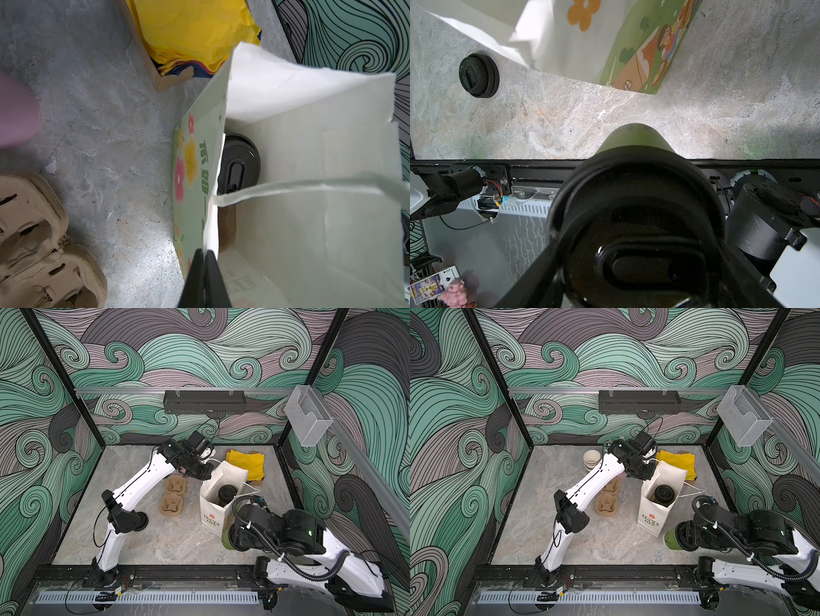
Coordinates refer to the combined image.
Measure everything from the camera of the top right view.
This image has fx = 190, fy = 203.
To grasp the loose black lid near (x=478, y=76), the gripper must open about 0.091 m.
The loose black lid near (x=478, y=76) is at a depth of 0.412 m.
